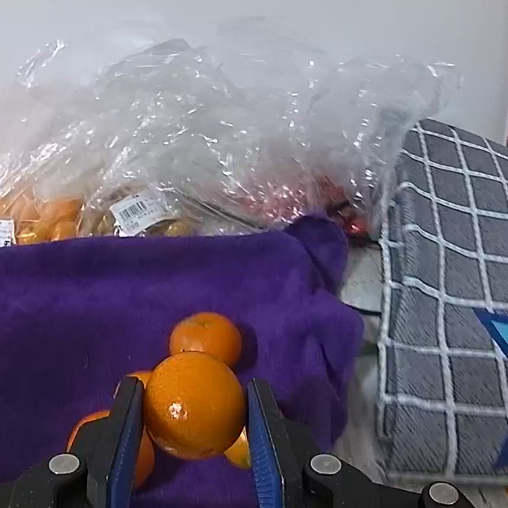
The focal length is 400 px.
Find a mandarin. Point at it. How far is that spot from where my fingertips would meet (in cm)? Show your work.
Where the fingertips would meet: pixel (198, 395), depth: about 12.9 cm
Mandarin: pixel (195, 412), depth: about 10.6 cm
Forward = object depth - fingertip depth = 10.6 - 12.9 = -2.3 cm
Right of the fingertips: about -0.1 cm
Down from the fingertips: about -0.2 cm
Distance = sqrt(forward^2 + right^2 + down^2) = sqrt((-2.3)^2 + (-0.1)^2 + (-0.2)^2) = 2.3 cm
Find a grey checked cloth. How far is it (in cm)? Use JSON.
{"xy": [478, 231], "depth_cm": 24.6}
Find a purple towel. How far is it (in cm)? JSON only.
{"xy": [42, 327], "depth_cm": 28.5}
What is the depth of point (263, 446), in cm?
9.0
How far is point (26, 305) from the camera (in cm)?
30.8
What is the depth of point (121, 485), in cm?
7.8
